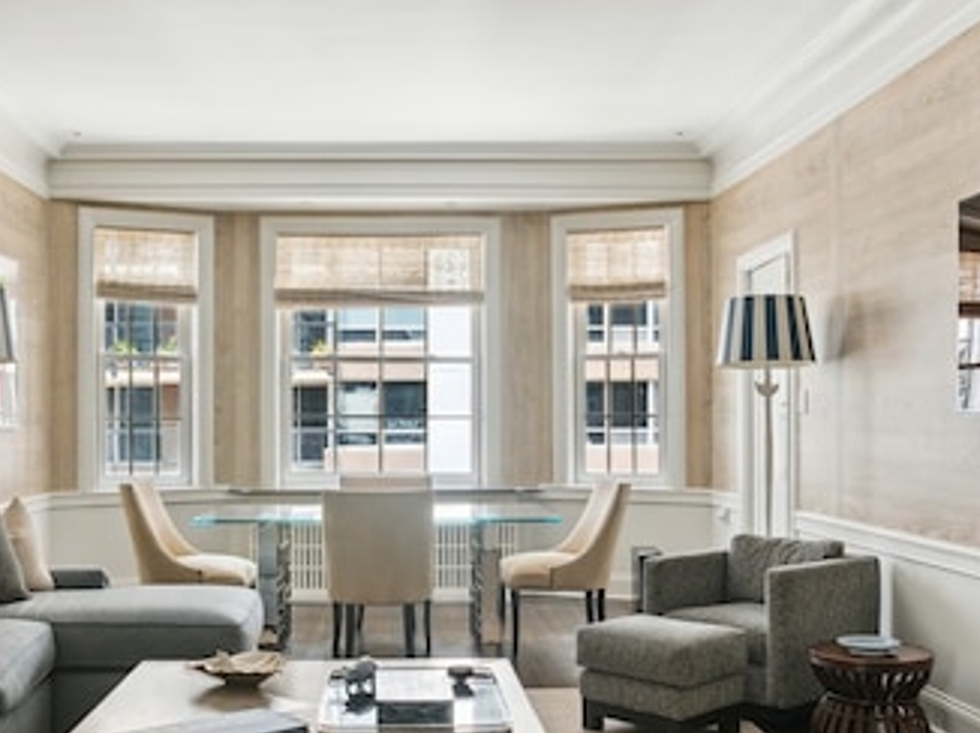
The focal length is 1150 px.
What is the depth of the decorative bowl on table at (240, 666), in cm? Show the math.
Opposite edges: (193, 667), (286, 661)
Actual size ~ 27.5 cm
Apparent size = sqrt((286 - 193)**2 + (667 - 661)**2) = 93 px
Distance = focal length * actual size / apparent size = 1150 * 27.5 / 93 = 340.1 cm
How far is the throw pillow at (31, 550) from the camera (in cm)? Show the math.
Opposite edges: (14, 496), (42, 591)
Actual size ~ 41.6 cm
Apparent size = sqrt((42 - 14)**2 + (591 - 496)**2) = 99 px
Distance = focal length * actual size / apparent size = 1150 * 41.6 / 99 = 483.2 cm
